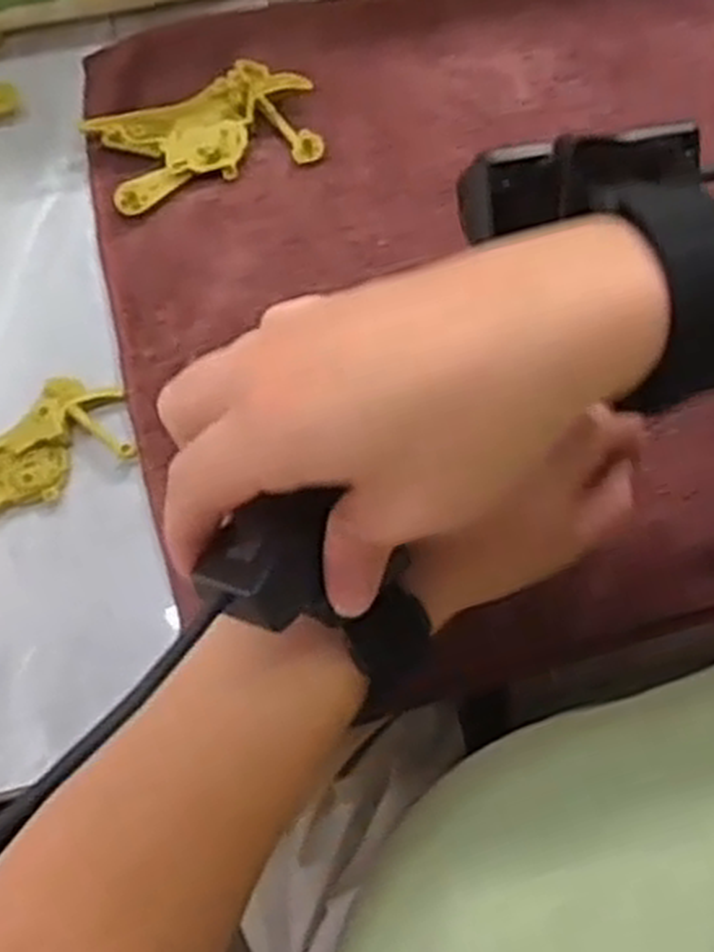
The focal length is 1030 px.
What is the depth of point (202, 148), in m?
0.480
